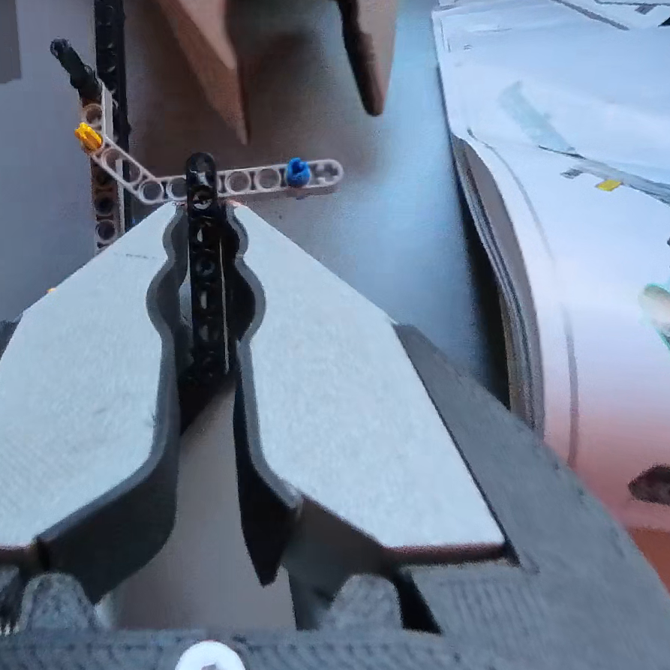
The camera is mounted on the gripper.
more remote of the spot at pixel (103, 141) and the spot at pixel (26, 351) - the spot at pixel (103, 141)
measured distance the thin black studded beam at (205, 294) to the spot at pixel (103, 141) - 5.5 cm
range to the spot at pixel (515, 457) - 8.3 cm
camera depth of the spot at pixel (644, 458) - 13.0 cm
sensor-to-thin black studded beam at (205, 294) distance - 14.2 cm
camera range to the spot at pixel (589, 305) - 13.5 cm
